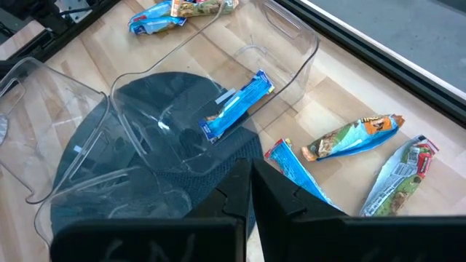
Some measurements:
<question>Across, is the wrapper at (366, 133) bigger than 2.6 cm? (yes/no)</question>
<answer>yes</answer>
<question>What's the biggest dimension of the wrapper at (366, 133)? (in cm) Round it. Leave out the unit.</question>
<answer>13</answer>
<question>Depth estimate for the wrapper at (366, 133), please. (in cm) Round it. Leave out the unit.</question>
<answer>31</answer>
